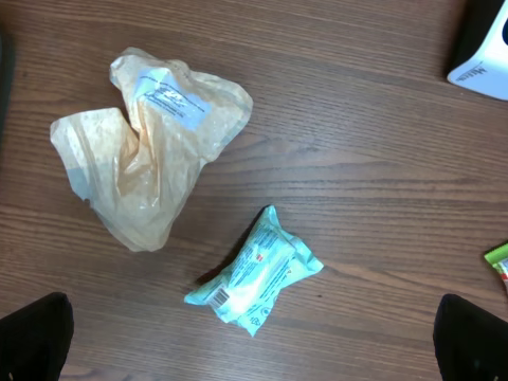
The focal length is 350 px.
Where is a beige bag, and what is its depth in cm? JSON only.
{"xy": [133, 165], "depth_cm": 30.4}
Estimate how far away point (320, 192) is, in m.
0.38
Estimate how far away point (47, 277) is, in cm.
36.7
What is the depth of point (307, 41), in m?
0.37
